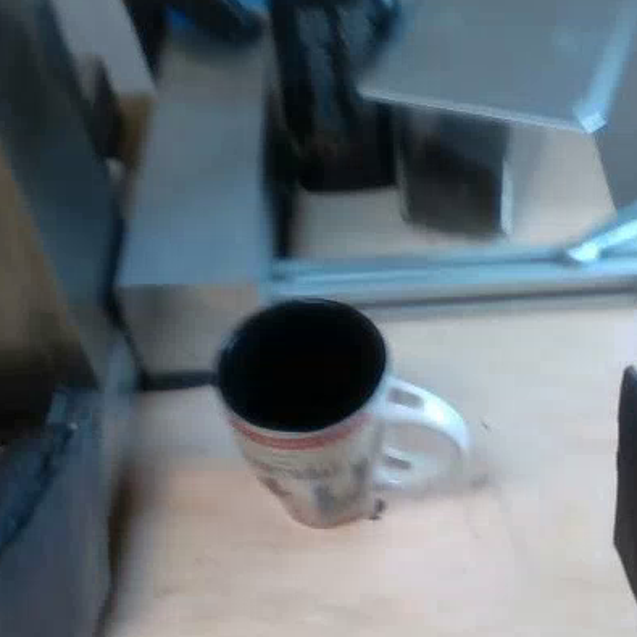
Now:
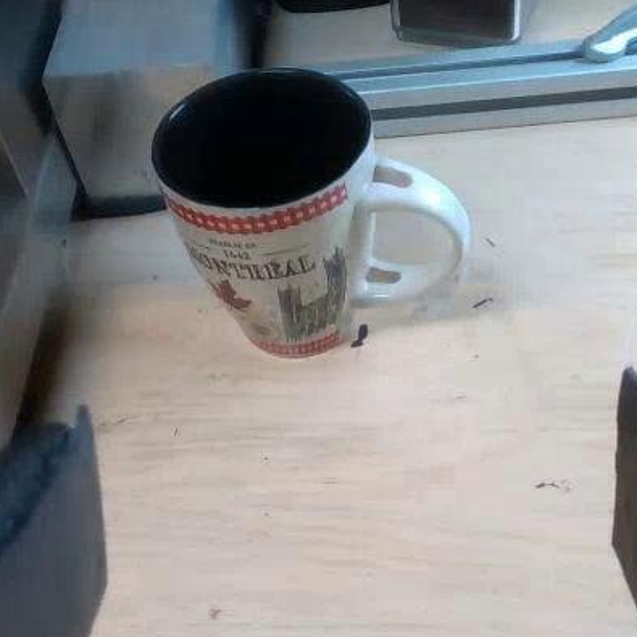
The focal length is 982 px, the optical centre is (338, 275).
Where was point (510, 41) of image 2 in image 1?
[500, 235]
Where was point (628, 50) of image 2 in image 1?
[600, 257]
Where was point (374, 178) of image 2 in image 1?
[392, 399]
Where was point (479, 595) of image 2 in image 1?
out of view
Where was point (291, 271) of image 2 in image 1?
[325, 474]
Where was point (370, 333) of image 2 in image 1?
[385, 507]
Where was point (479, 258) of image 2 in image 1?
[476, 443]
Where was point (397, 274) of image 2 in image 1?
[408, 463]
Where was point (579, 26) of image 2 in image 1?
[559, 218]
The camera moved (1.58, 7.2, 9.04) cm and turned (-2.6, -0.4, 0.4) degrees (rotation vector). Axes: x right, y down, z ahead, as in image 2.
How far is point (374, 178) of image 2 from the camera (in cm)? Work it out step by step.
Match in image 1: (392, 399)
Lens distortion: small
Corrected for the turn = (392, 399) rotated by (2.6, 0.4, -0.4) degrees = (399, 354)
Disparity in y = 354 − 178 = 176 px
Pixels from centre = 354 − 275 = 79 px
Depth = (focal length × move down − pixels from centre × move ahead) ÷ disparity = (982 × 7.2 − 79 × 9.04) ÷ 176 = (7070.4 − 714.16) ÷ 176 = 6356.24 ÷ 176 = 36.1 cm
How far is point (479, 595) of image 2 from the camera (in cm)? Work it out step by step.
Match in image 1: out of view, so can't triangulate
Estimated depth ≈ 34.0 cm
